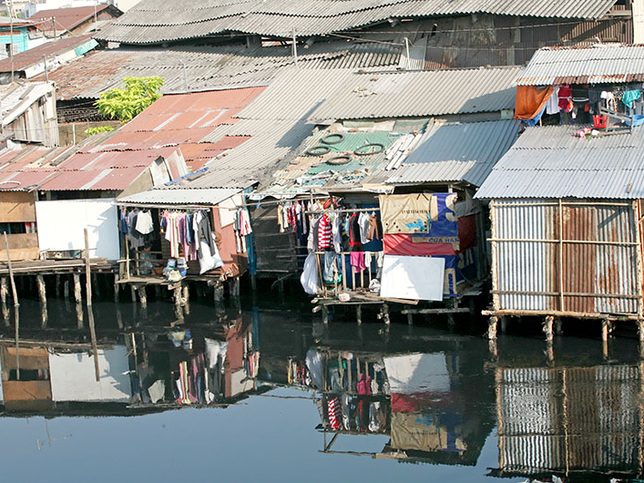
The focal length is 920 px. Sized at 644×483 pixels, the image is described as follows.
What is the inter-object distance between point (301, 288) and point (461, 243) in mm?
6645

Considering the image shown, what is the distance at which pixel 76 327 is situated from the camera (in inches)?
985

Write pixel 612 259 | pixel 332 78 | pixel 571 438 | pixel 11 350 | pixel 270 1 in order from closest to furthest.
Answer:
pixel 571 438 < pixel 612 259 < pixel 11 350 < pixel 332 78 < pixel 270 1

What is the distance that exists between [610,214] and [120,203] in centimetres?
1370

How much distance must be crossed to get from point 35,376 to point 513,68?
51.0 ft

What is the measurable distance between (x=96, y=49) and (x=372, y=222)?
29.5 m

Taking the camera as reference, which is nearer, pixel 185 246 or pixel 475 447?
pixel 475 447

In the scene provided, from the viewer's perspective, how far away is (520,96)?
2129 centimetres

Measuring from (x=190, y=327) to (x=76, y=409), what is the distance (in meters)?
5.31

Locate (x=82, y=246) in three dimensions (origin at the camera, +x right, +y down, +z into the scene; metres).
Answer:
(-7.04, 0.15, 27.15)

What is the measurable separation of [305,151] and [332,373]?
860cm

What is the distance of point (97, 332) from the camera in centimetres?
2446

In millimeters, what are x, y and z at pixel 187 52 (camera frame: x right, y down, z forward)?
(-6212, -8710, 42572)

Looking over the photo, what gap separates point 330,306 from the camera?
23.6 meters

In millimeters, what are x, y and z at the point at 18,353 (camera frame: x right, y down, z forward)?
(-7666, 2820, 23355)

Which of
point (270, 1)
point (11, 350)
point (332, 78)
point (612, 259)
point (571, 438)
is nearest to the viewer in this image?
point (571, 438)

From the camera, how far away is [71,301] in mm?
27949

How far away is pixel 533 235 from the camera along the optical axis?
61.5ft

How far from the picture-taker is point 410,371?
1903 centimetres

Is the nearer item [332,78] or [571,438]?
[571,438]

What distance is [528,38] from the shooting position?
32.1m

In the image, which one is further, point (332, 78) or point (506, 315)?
point (332, 78)

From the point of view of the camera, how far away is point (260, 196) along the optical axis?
24.9m
